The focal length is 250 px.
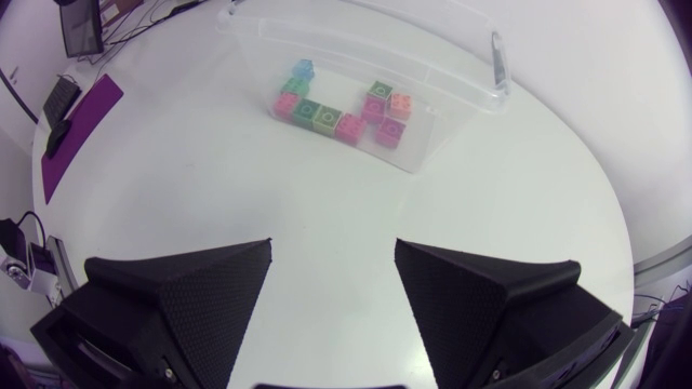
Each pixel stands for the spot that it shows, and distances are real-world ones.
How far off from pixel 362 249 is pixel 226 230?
0.163m

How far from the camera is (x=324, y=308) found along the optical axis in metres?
0.239

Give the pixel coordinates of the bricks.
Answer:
(350, 131)

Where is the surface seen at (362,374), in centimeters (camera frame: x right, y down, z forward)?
(2.9, 20.9, 20.6)

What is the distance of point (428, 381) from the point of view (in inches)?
7.81

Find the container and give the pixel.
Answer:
(357, 26)

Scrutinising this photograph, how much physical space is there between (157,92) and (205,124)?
0.189m

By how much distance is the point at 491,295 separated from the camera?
4.6 centimetres

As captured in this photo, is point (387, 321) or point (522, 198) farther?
point (522, 198)

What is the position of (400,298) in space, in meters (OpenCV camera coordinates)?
(0.071, 0.130, 0.245)

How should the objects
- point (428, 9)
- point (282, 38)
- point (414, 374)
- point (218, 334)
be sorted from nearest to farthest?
point (218, 334) < point (282, 38) < point (414, 374) < point (428, 9)

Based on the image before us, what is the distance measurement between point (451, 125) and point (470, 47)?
15.6 centimetres

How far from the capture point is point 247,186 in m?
0.297

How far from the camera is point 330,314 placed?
0.236 m

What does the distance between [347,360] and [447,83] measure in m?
0.277

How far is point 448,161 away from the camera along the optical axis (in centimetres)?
32.4

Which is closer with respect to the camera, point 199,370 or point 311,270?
point 199,370

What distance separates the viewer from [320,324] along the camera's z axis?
0.758 ft

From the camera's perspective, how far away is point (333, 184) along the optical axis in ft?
1.001
